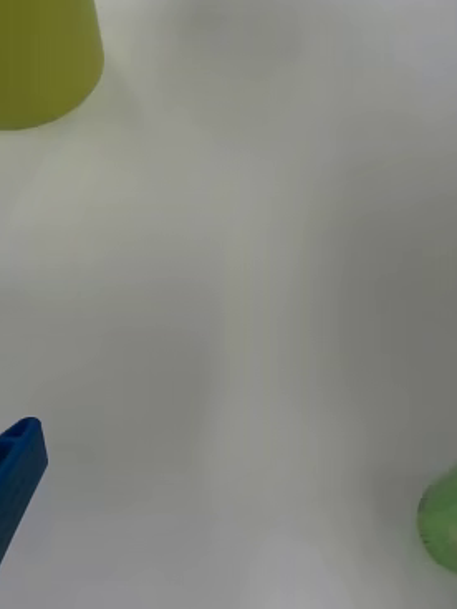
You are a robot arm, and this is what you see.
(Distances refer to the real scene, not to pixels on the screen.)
Measured point to point, pixel x=95, y=191 and pixel x=404, y=490 are 0.350 metres apart.
The camera sees pixel x=242, y=386 at a depth of 0.489 metres.
Relative to the camera, pixel x=404, y=490 sits at a depth of 0.449 metres.
The distance from the camera to pixel x=404, y=217 is 0.538 metres.
